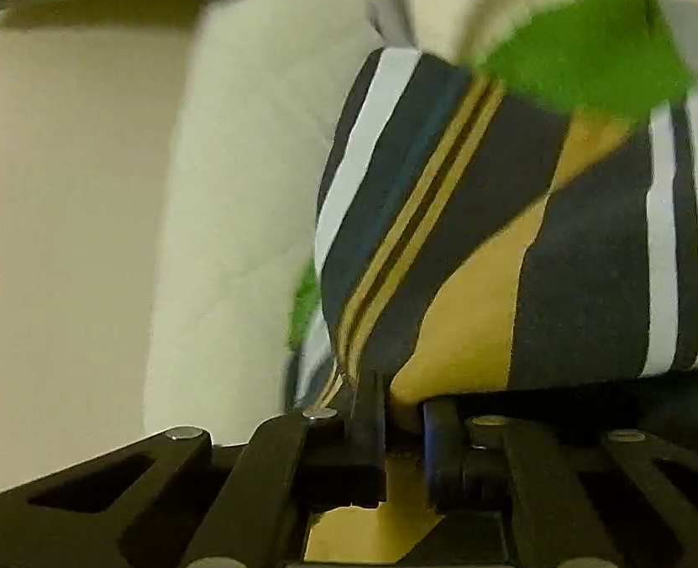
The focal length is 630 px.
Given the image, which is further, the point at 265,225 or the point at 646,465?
the point at 265,225

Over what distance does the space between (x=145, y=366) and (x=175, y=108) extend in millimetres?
355

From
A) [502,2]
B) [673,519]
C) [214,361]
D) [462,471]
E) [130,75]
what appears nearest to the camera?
[673,519]

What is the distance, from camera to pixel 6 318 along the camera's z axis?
0.75 m

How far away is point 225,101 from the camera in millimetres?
704

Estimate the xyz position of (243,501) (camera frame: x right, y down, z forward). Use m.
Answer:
(-0.014, 0.027, 0.076)

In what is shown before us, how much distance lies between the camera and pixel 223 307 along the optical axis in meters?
0.66

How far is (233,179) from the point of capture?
0.68m

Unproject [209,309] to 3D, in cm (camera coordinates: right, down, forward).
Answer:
(-15.1, 2.8, 66.7)

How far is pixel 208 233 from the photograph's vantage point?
0.68 metres

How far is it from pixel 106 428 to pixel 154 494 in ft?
2.54

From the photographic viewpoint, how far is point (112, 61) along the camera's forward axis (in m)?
0.81

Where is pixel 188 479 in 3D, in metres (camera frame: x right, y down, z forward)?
(-0.023, 0.028, 0.084)

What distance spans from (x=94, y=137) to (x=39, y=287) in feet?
0.71

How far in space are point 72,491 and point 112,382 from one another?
762 millimetres

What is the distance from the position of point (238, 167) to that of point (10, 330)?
384mm

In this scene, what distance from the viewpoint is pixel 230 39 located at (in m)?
0.72

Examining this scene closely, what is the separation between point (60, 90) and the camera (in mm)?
790

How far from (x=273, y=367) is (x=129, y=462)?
0.56 metres

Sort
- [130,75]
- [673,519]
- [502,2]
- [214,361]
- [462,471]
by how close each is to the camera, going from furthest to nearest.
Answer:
[130,75] → [214,361] → [502,2] → [462,471] → [673,519]

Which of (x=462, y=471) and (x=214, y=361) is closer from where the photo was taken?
(x=462, y=471)

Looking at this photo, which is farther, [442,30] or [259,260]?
[259,260]

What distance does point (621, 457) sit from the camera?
81 mm
